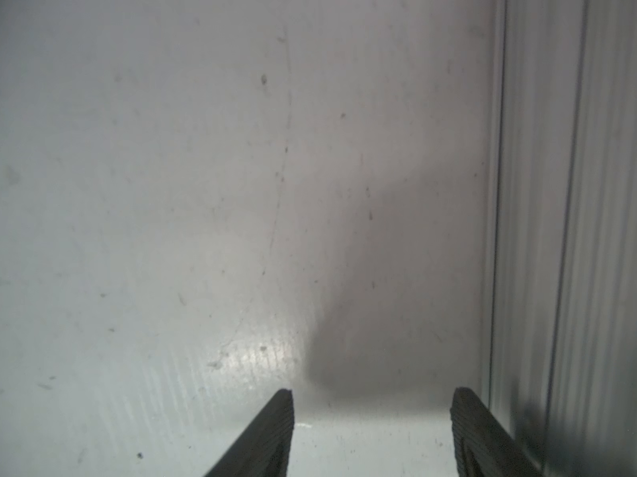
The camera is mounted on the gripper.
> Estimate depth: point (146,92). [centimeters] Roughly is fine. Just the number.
9
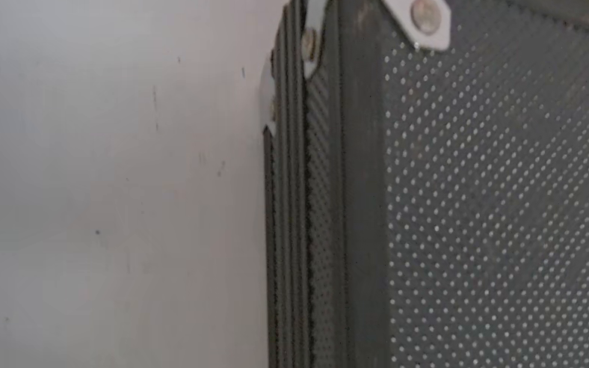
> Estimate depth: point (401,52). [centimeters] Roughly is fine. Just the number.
10
